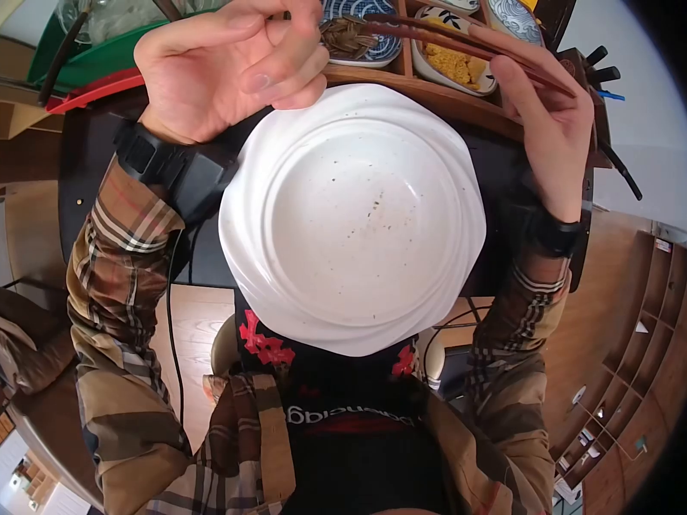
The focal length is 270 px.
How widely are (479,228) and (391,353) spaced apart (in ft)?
0.871

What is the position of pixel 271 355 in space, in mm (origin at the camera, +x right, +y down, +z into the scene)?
(-106, 149, 369)

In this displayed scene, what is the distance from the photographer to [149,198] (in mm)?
143

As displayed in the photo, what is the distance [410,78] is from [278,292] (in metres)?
0.202

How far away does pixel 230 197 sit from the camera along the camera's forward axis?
6.80 inches

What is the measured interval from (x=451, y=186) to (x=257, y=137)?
0.156 meters

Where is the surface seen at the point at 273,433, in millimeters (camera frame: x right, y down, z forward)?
(-60, 168, 203)

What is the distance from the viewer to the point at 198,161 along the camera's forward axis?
0.142 metres

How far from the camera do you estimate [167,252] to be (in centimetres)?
19.6

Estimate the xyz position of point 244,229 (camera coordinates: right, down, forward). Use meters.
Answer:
(-0.072, -0.020, 0.181)

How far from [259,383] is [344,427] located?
0.395 ft

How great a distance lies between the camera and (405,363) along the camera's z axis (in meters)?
0.422

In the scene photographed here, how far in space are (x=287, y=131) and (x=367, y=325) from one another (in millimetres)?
166

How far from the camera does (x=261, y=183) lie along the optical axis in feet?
0.572

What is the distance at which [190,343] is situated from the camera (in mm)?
1017

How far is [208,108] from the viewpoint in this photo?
13.2 centimetres

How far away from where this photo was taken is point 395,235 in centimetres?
23.8

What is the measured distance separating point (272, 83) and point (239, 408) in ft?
0.981
